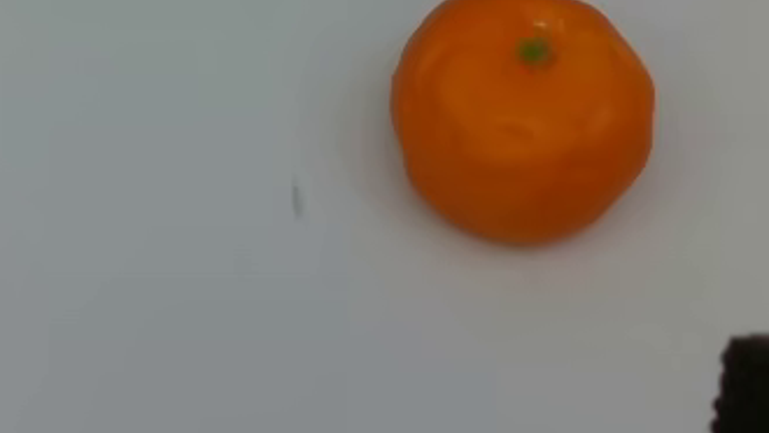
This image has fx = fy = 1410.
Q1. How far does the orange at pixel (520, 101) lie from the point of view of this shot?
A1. 39 centimetres.

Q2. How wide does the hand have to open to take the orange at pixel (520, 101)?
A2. 7 centimetres.

